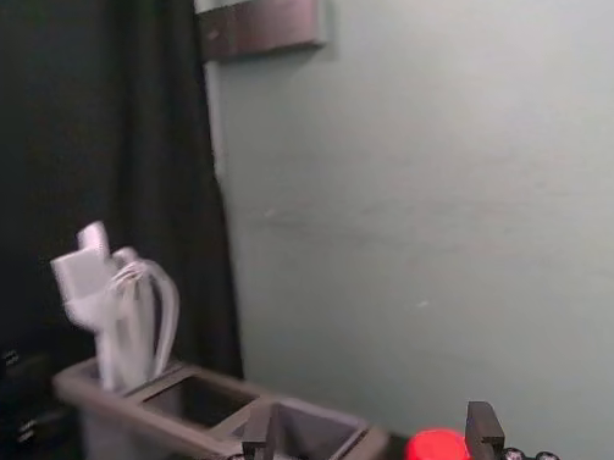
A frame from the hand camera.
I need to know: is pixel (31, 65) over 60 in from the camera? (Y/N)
N.
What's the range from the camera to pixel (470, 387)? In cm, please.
79.1
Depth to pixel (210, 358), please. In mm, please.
1028
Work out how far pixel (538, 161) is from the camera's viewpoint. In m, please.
0.645
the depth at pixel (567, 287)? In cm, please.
66.0
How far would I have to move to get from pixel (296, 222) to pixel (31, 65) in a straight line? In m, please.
0.497
